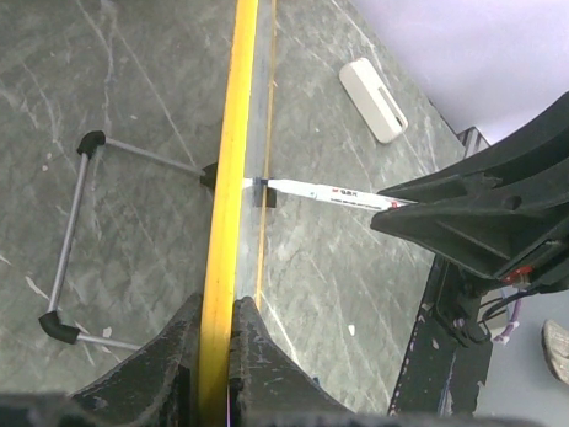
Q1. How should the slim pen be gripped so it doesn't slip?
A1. Gently but firmly around its barrel.

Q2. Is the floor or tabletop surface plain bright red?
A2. No, it's grey with pale veins.

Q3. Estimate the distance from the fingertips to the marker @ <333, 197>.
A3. 17.7 cm.

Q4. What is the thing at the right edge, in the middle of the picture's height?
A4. A black robotic gripper.

